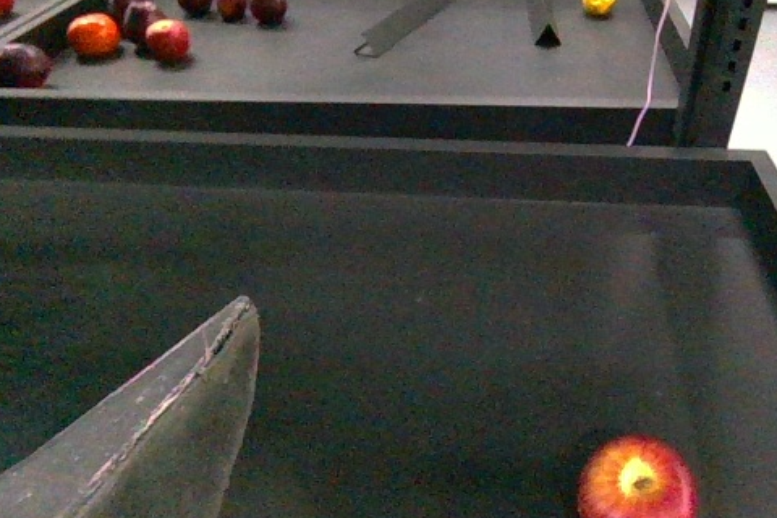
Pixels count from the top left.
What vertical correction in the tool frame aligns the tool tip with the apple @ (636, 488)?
Move 31.7 cm down.
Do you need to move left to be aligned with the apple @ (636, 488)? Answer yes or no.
no
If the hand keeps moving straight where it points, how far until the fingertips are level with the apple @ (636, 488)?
18.9 cm or so.
